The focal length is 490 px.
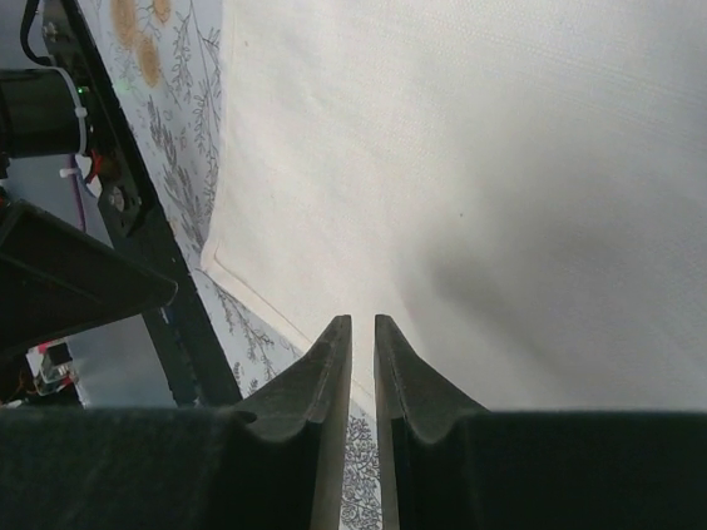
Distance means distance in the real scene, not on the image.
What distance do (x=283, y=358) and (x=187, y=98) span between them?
0.506 feet

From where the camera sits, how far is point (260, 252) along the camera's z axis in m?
0.251

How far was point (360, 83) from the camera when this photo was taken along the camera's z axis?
0.174 metres

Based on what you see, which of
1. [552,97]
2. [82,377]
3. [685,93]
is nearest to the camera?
[685,93]

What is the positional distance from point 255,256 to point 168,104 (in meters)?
0.115

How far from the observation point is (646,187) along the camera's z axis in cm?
11.8

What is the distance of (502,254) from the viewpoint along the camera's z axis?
0.151 m

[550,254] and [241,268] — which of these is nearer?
[550,254]

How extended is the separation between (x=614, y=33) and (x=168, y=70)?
0.245 meters

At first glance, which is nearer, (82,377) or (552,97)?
(552,97)

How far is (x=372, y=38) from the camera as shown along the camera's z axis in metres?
0.165

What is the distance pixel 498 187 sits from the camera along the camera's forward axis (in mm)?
146

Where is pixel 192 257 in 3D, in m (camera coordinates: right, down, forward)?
(-0.105, -0.005, 0.323)

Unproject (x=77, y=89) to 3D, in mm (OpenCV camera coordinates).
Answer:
(-203, -129, 363)

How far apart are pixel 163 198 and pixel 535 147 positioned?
0.267 metres

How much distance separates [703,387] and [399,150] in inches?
4.40

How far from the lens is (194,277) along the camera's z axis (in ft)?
1.075

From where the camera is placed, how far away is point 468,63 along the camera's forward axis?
142 millimetres

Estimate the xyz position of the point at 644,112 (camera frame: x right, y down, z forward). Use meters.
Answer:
(0.069, -0.036, 0.114)

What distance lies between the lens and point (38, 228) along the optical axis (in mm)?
215

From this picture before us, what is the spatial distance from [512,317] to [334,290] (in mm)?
85

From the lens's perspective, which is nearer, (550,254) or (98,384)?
(550,254)

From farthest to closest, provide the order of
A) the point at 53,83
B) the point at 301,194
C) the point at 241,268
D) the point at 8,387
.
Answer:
the point at 8,387 → the point at 53,83 → the point at 241,268 → the point at 301,194
